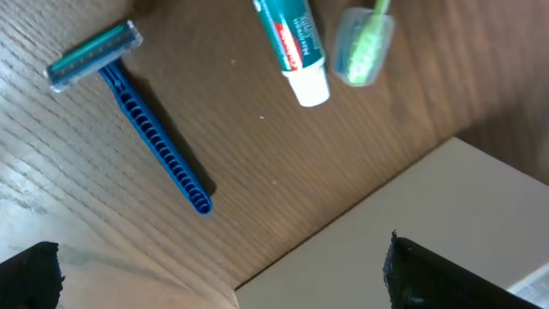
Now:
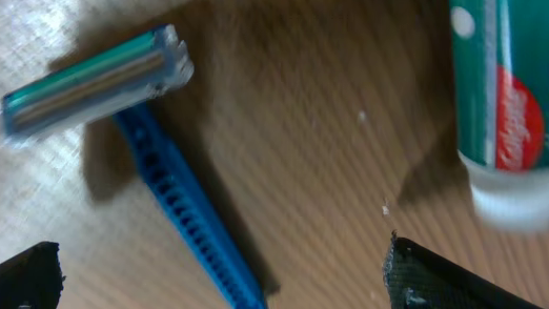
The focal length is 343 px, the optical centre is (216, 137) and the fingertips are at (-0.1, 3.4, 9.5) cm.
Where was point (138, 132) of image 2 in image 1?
[116, 81]
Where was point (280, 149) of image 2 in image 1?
[194, 87]
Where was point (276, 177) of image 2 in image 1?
[196, 105]
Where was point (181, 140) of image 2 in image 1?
[138, 86]
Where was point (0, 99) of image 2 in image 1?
[45, 68]
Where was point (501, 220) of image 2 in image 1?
[310, 101]
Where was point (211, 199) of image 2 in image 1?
[162, 124]
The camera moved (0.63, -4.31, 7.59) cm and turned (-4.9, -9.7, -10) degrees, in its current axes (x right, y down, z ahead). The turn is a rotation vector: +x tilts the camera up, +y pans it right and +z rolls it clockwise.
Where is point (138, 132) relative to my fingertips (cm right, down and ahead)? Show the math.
Match in image 1: (116, 81)
Lens distortion: small
Without the rotation = (116, 81) rotated by (4.9, 9.7, 10) degrees = (189, 41)
Shift in y = 41 - 132 = -91 px
Pixels from centre = 41 - 137 = -96 px
Depth = (focal length × move down - pixels from centre × move ahead) / shift = (343 × (-4.31) - (-96) × 7.59) / (-91) = (-1478.33 - (-728.64)) / (-91) = -749.69 / (-91) = 8.2 cm
Right of the camera = (x - centre x) × depth / focal length = (138 - 216) × 8.2 / 343 = -1.9 cm
Down from the camera = (y - centre y) × depth / focal length = (132 - 137) × 8.2 / 343 = -0.1 cm
Offset = (right, down, depth) - fingertips = (-1.9, -0.1, 8.2) - (-0.1, 3.4, 9.5) = (-1.8, -3.5, -1.3) cm
Would the fingertips close on that exact spot? no
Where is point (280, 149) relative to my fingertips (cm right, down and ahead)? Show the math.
Match in image 1: (194, 87)
Lens distortion: small
Without the rotation = (194, 87) rotated by (4.9, 9.7, 10) degrees = (264, 58)
Shift in y = 58 - 149 = -91 px
Pixels from centre = 58 - 137 = -79 px
Depth = (focal length × move down - pixels from centre × move ahead) / shift = (343 × (-4.31) - (-79) × 7.59) / (-91) = (-1478.33 - (-599.61)) / (-91) = -878.72 / (-91) = 9.7 cm
Right of the camera = (x - centre x) × depth / focal length = (280 - 216) × 9.7 / 343 = 1.8 cm
Down from the camera = (y - centre y) × depth / focal length = (149 - 137) × 9.7 / 343 = 0.3 cm
Offset = (right, down, depth) - fingertips = (1.8, 0.3, 9.7) - (-0.1, 3.4, 9.5) = (1.9, -3.1, 0.2) cm
Would the fingertips close on that exact spot? no
